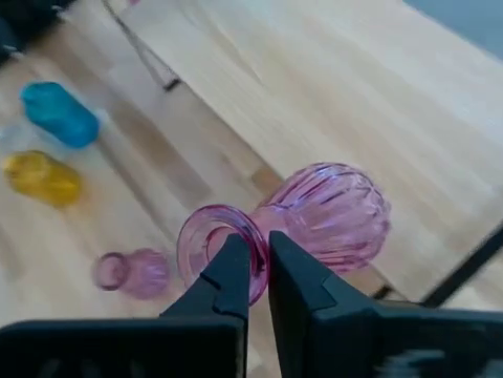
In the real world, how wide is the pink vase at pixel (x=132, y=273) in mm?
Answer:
47 mm
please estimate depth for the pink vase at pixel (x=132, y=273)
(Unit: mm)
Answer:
361 mm
